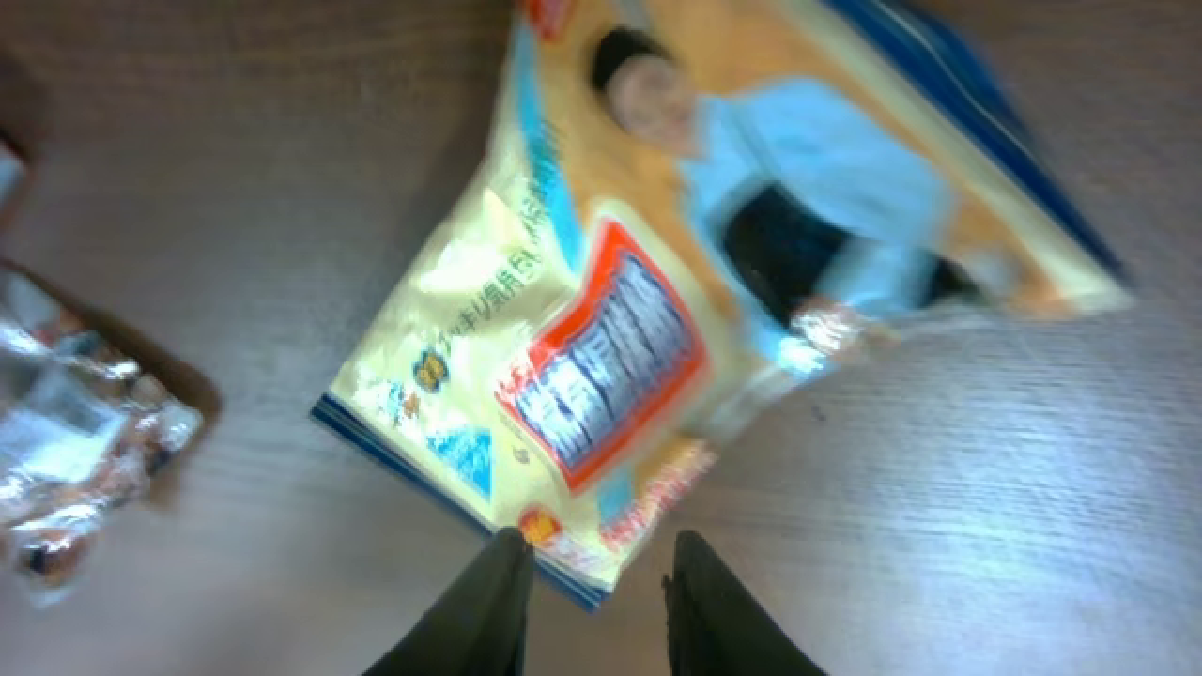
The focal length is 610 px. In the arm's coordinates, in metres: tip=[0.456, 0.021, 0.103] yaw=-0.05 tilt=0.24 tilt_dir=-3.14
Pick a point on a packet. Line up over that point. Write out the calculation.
Packet: pixel (98, 425)
Where the gripper would land: (680, 302)
Offset right in the image ~ -0.250 m
Offset up in the image ~ -0.078 m
Image right, in the arm's axes = (cos(yaw), sin(yaw)) = (cos(-0.05), sin(-0.05)) = (0.999, -0.050)
Image up, in the arm's axes = (-sin(yaw), cos(yaw)) = (0.050, 0.999)
Move = offset right * image right + offset up * image up = -0.250 * (0.999, -0.050) + (-0.078) * (0.050, 0.999) = (-0.254, -0.065) m
Target = tip + move = (0.456, 0.021) + (-0.254, -0.065) = (0.202, -0.044) m
Length of the move = sqrt((-0.254)**2 + (-0.065)**2) = 0.262 m
Lined up before moving (within 0.02 m)? 0.262 >= 0.02, so no
